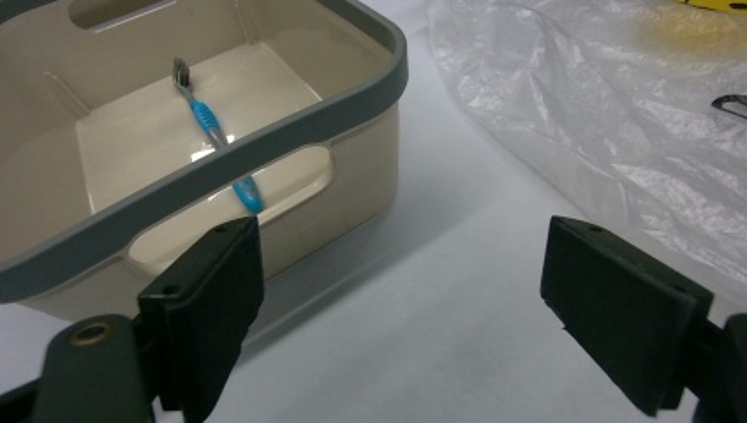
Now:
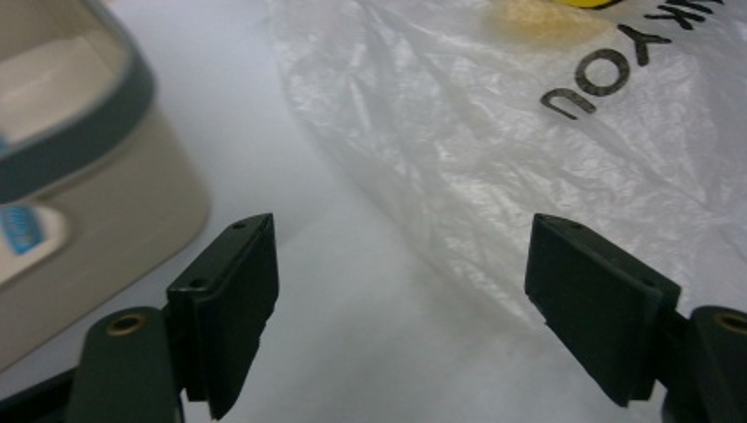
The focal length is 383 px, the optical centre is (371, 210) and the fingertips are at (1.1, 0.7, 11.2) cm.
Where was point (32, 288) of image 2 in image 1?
[290, 223]
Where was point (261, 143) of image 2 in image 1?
[436, 133]
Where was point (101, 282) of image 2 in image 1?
[320, 232]
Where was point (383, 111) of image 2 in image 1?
[555, 108]
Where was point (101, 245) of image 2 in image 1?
[336, 197]
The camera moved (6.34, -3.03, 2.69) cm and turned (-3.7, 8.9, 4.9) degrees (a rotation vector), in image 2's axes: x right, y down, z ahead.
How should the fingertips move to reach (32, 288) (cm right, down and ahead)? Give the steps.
In image 1: (290, 223)
Lens distortion: small
Corrected for the turn = (290, 223) rotated by (3.7, -8.9, -4.9) degrees = (226, 208)
Shift in x = 226 − 32 = 194 px
Pixels from centre = 226 − 371 = -145 px
Depth = (focal length × move right − pixels from centre × move ahead) / shift = (383 × 6.34 − (-145) × 2.69) / 194 = (2428.22 − (-390.05)) / 194 = 2818.27 / 194 = 14.5 cm
Right of the camera ≈ -13.0 cm
Down from the camera ≈ 3.0 cm
Offset = (right, down, depth) − fingertips = (-13.0, 3.0, 14.5) − (1.1, 0.7, 11.2) = (-14.1, 2.3, 3.3) cm
Between the fingers? no
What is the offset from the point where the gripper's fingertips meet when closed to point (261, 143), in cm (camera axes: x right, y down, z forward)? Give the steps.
In image 1: (436, 133)
Lens distortion: small
Corrected for the turn = (436, 133) rotated by (3.7, -8.9, -4.9) degrees = (369, 105)
Shift in x = 369 − 261 = 108 px
Pixels from centre = 369 − 371 = -2 px
Depth = (focal length × move right − pixels from centre × move ahead) / shift = (383 × 6.34 − (-2) × 2.69) / 108 = (2428.22 − (-5.38)) / 108 = 2433.6 / 108 = 22.5 cm
Right of the camera = (x − centre x) × depth / focal length = (261 − 371) × 22.5 / 383 = -6.5 cm
Down from the camera = (y − centre y) × depth / focal length = (143 − 210) × 22.5 / 383 = -3.9 cm
Offset = (right, down, depth) − fingertips = (-6.5, -3.9, 22.5) − (1.1, 0.7, 11.2) = (-7.6, -4.6, 11.3) cm
Between the fingers? no
